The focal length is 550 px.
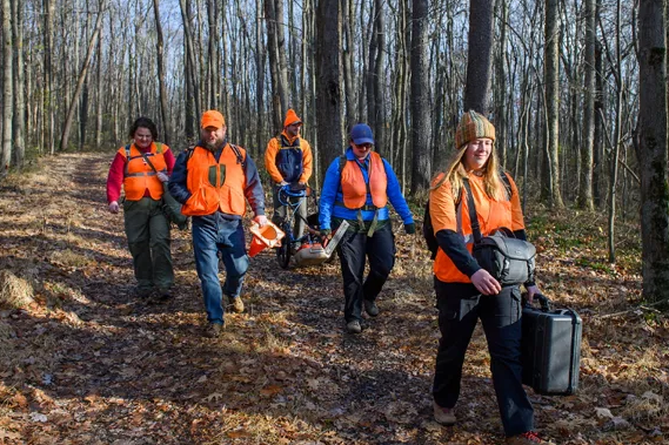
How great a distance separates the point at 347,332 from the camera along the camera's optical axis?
18.7 ft

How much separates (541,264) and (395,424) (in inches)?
204

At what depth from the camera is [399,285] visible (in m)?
7.25

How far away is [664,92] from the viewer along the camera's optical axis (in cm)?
547

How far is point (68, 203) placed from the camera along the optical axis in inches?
503

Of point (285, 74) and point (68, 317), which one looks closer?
point (68, 317)

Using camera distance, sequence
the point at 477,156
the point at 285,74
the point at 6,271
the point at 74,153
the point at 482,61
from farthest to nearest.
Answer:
the point at 74,153
the point at 285,74
the point at 482,61
the point at 6,271
the point at 477,156

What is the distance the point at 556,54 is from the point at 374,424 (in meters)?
11.9

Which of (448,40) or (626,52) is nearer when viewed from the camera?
(626,52)

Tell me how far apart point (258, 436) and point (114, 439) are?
96 centimetres

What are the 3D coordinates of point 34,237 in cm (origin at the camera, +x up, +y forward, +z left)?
(-24, 891, 474)

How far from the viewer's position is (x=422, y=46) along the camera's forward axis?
40.9 ft

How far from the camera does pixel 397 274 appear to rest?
7.79m

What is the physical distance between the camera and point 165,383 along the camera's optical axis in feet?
15.0

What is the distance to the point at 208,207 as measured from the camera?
17.5 ft

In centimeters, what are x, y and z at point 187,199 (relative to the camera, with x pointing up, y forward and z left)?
(23, 544, 143)

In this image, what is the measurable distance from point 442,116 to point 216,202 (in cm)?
2602

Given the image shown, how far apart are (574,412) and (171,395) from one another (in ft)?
10.1

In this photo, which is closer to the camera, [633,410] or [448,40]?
[633,410]

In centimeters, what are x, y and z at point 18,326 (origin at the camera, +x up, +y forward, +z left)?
(-101, 541, 304)

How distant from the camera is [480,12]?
7.68 metres

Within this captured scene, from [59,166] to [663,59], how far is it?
22034 millimetres

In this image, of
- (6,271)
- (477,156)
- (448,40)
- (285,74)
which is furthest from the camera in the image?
(448,40)
